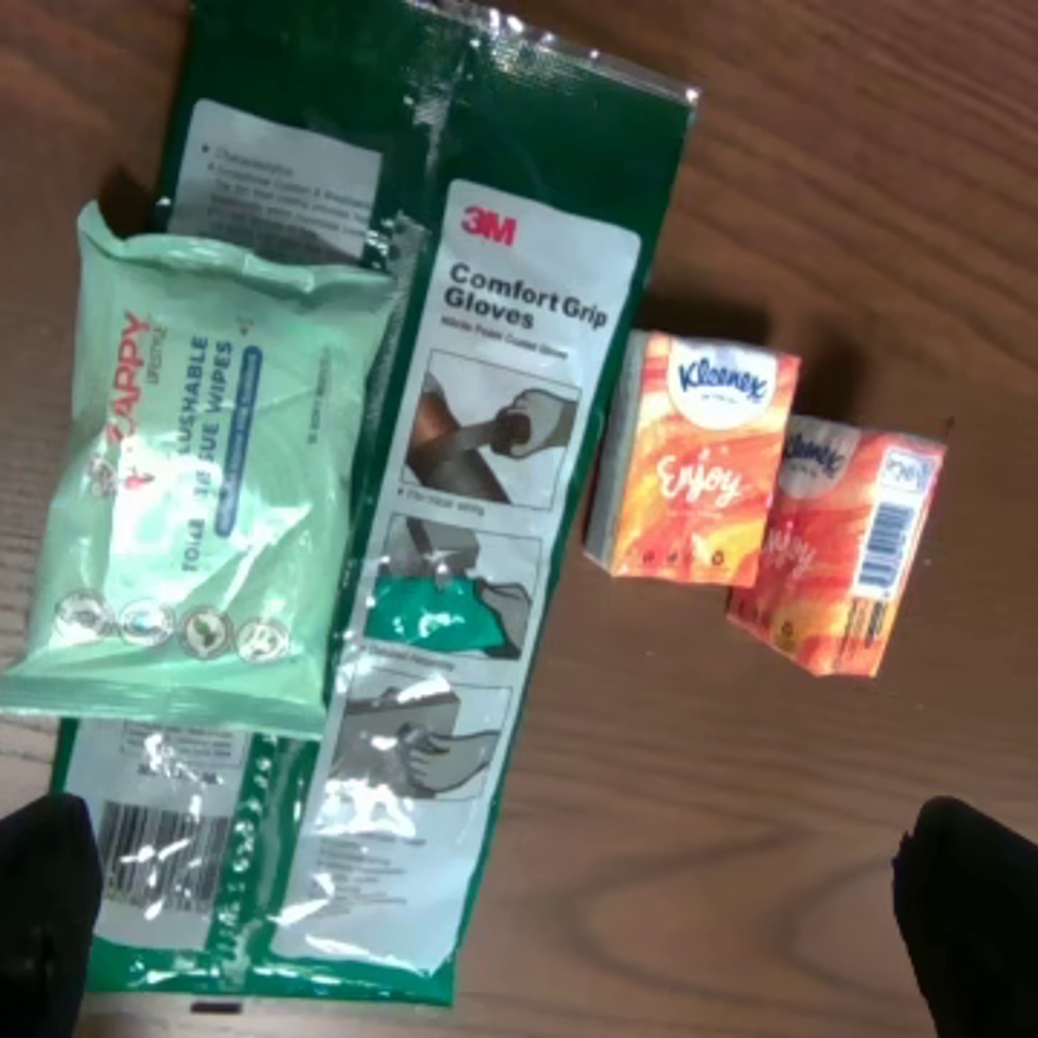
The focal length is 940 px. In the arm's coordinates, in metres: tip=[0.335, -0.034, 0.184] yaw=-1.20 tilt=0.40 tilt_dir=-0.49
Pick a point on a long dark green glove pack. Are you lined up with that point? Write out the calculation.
Long dark green glove pack: at (405, 134)
Going straight down, the gripper lands at: (304, 532)
Gap right in the image ≈ 0.031 m
Gap up in the image ≈ 0.104 m
Image right, in the arm's axes = (cos(yaw), sin(yaw)) = (cos(-1.20), sin(-1.20)) = (0.362, -0.932)
Image up, in the arm's axes = (-sin(yaw), cos(yaw)) = (0.932, 0.362)
Move = gap right · image right + gap up · image up = 0.031 · (0.362, -0.932) + 0.104 · (0.932, 0.362) = (0.108, 0.009) m
New position = tip + move = (0.335, -0.034) + (0.108, 0.009) = (0.443, -0.025) m
Distance to move = √(0.108² + 0.009²) = 0.108 m
Lined up (within 0.02 m)? 0.108 ≥ 0.02, so no
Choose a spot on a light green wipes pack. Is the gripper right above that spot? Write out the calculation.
Light green wipes pack: at (226, 350)
Going straight down, the gripper lands at: (304, 532)
Gap right in the image ≈ -0.018 m
Gap up in the image ≈ 0.047 m
Image right, in the arm's axes = (cos(yaw), sin(yaw)) = (cos(-1.20), sin(-1.20)) = (0.362, -0.932)
Image up, in the arm's axes = (-sin(yaw), cos(yaw)) = (0.932, 0.362)
Move = gap right · image right + gap up · image up = -0.018 · (0.362, -0.932) + 0.047 · (0.932, 0.362) = (0.037, 0.034) m
New position = tip + move = (0.335, -0.034) + (0.037, 0.034) = (0.372, 0.000) m
Distance to move = √(0.037² + 0.034²) = 0.050 m
Lined up (within 0.02 m)? 0.050 ≥ 0.02, so no
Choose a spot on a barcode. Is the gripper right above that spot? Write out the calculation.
Barcode: at (160, 846)
Going straight down, the gripper lands at: (304, 532)
Gap right in the image ≈ -0.043 m
Gap up in the image ≈ -0.096 m
Image right, in the arm's axes = (cos(yaw), sin(yaw)) = (cos(-1.20), sin(-1.20)) = (0.362, -0.932)
Image up, in the arm's axes = (-sin(yaw), cos(yaw)) = (0.932, 0.362)
Move = gap right · image right + gap up · image up = -0.043 · (0.362, -0.932) + (-0.096) · (0.932, 0.362) = (-0.105, 0.005) m
New position = tip + move = (0.335, -0.034) + (-0.105, 0.005) = (0.230, -0.029) m
Distance to move = √((-0.105)² + 0.005²) = 0.105 m
Lined up (within 0.02 m)? 0.105 ≥ 0.02, so no
